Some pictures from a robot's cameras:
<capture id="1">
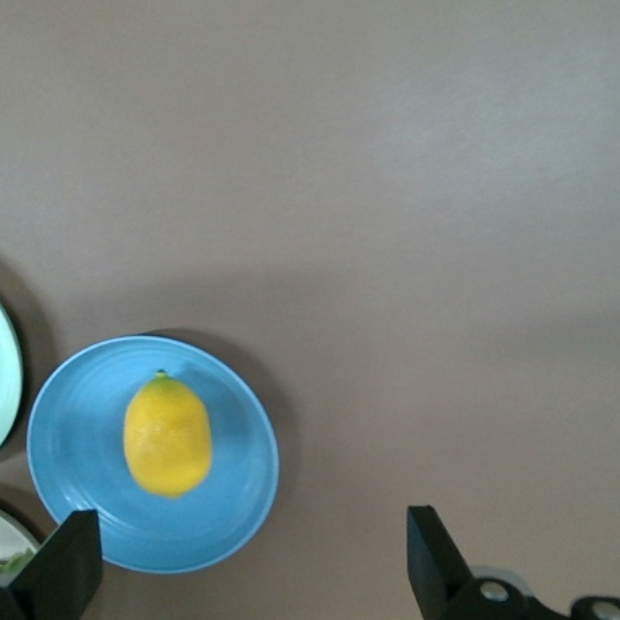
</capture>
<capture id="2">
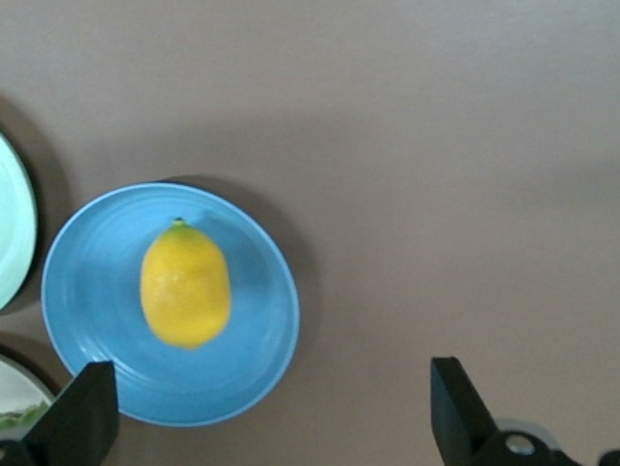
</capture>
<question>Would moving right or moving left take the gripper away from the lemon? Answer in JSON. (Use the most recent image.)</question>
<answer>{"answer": "right"}</answer>
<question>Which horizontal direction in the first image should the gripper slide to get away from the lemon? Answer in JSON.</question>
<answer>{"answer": "right"}</answer>
